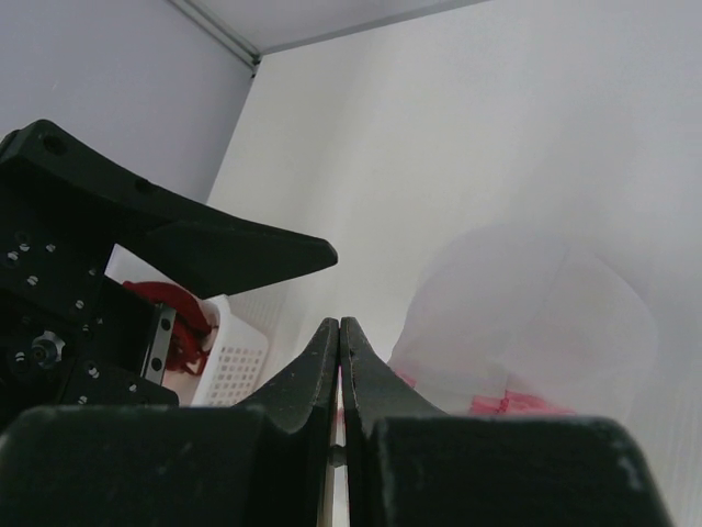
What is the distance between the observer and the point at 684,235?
314 mm

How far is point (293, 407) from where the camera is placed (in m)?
0.07

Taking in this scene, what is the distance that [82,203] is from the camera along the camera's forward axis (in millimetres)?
159

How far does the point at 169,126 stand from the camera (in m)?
0.76

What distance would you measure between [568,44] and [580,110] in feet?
0.27

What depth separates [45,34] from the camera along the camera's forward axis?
0.61m

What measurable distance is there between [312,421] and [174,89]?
83.1 centimetres

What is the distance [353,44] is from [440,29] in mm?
149

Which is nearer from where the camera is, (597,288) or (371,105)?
(597,288)

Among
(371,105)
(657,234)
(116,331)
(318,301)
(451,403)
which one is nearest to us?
(116,331)

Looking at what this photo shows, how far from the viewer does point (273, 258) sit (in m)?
0.19

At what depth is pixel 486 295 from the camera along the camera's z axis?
382 millimetres

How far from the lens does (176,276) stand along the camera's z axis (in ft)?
0.64

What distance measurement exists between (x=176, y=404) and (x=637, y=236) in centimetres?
34.5

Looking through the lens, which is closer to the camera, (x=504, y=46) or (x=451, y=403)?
(x=451, y=403)

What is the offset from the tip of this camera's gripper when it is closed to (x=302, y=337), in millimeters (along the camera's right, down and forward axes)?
(-55, 65, 371)

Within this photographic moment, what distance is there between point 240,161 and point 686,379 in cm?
65.2

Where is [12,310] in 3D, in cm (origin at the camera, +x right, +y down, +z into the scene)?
(-11.7, 1.5, 14.7)

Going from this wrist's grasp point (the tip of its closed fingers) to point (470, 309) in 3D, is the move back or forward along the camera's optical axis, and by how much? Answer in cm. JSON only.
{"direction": "forward", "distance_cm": 23.7}

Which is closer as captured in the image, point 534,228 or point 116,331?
point 116,331

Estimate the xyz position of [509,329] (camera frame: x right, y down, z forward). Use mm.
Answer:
(135, 53, 365)

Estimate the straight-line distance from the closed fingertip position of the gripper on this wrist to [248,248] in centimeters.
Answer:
5.8

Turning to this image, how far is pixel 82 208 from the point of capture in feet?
0.53

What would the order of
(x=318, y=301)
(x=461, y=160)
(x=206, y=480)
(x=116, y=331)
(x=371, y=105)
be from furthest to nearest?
(x=371, y=105)
(x=318, y=301)
(x=461, y=160)
(x=116, y=331)
(x=206, y=480)

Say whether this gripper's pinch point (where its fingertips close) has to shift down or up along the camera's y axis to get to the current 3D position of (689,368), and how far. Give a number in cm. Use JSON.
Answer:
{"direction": "down", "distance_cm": 4.9}

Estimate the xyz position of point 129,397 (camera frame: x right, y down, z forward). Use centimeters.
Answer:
(-8.6, 5.1, 16.6)

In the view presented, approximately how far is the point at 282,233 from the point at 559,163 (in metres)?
0.31
